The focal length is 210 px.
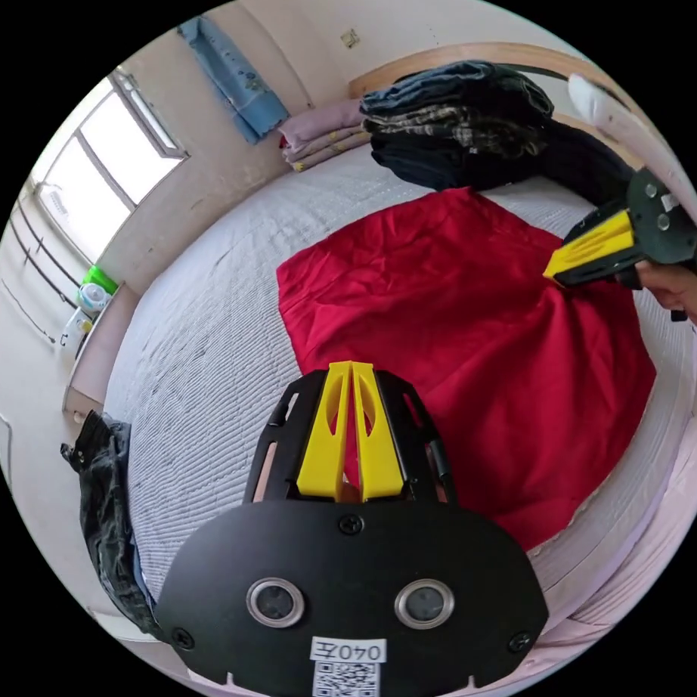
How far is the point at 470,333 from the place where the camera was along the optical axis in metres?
0.20

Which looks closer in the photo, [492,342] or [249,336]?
[492,342]

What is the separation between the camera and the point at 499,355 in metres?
0.17

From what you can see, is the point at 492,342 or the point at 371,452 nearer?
the point at 371,452

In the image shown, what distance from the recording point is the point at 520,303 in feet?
0.64

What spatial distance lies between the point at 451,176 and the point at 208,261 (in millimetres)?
1064

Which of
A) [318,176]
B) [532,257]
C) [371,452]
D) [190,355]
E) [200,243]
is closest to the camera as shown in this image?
[371,452]

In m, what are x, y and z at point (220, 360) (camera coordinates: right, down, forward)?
(-0.261, 0.023, 0.389)

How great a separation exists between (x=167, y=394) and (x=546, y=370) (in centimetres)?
72.5

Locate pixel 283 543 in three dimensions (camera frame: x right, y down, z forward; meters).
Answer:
(-0.017, 0.048, 0.038)

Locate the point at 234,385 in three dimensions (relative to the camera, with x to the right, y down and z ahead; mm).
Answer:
(-197, 62, 335)

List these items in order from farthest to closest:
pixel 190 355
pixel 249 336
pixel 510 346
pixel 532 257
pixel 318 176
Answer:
pixel 318 176 → pixel 190 355 → pixel 249 336 → pixel 532 257 → pixel 510 346

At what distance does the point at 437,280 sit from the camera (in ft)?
0.85

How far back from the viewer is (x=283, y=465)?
6.5 cm

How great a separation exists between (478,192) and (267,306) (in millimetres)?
567

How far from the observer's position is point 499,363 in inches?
6.66

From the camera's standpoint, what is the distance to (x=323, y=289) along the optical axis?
0.33 m

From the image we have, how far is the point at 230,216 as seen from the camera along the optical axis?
1.36 metres

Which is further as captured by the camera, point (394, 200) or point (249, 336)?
point (394, 200)

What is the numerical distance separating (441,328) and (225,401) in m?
0.35

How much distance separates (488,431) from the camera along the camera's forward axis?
0.15 meters

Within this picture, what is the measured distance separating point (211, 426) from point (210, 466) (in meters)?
0.07

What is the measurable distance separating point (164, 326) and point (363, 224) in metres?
0.90
